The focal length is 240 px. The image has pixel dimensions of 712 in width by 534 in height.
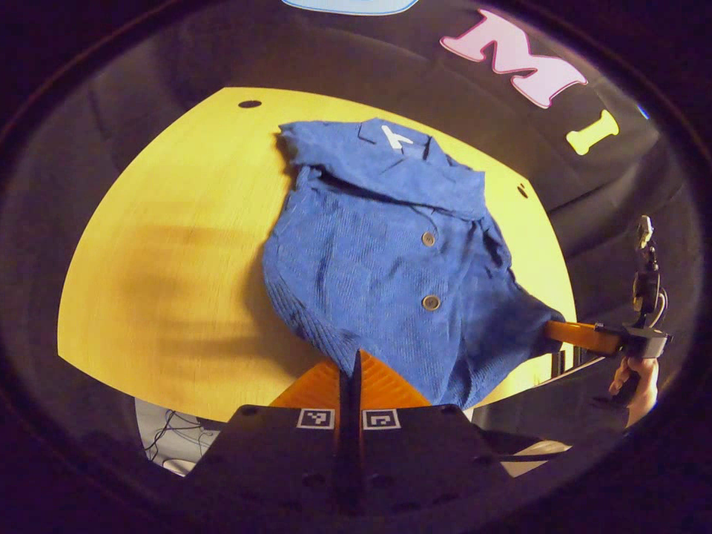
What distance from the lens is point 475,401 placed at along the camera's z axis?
224 millimetres

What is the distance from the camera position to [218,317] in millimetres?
218

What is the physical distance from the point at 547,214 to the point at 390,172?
695mm

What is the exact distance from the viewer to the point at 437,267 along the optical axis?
29.9cm

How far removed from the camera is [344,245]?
272 mm

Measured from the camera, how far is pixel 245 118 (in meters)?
0.350

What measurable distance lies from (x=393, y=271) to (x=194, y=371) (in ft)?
0.861

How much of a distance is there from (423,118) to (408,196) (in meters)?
0.388

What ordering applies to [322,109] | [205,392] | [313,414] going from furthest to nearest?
[322,109] > [205,392] > [313,414]

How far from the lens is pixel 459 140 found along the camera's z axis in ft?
1.837

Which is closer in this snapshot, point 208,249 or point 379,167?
point 208,249

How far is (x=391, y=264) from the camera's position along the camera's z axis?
0.930 ft

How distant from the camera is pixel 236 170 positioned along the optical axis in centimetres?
29.8

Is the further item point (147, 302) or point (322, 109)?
point (322, 109)

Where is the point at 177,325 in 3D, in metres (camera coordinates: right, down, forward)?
(-0.194, 0.071, 0.198)

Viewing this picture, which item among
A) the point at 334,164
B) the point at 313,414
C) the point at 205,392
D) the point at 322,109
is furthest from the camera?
the point at 322,109

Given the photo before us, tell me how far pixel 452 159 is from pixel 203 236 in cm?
48.3

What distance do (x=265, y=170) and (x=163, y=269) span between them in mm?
215

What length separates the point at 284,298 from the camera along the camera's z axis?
0.592 ft

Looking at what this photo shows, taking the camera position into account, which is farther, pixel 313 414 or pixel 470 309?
pixel 470 309

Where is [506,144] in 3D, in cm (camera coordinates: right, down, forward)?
(46.1, -43.0, 52.7)

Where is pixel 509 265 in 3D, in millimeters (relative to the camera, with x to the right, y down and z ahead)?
(268, -4, 353)

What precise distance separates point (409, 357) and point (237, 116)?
562mm
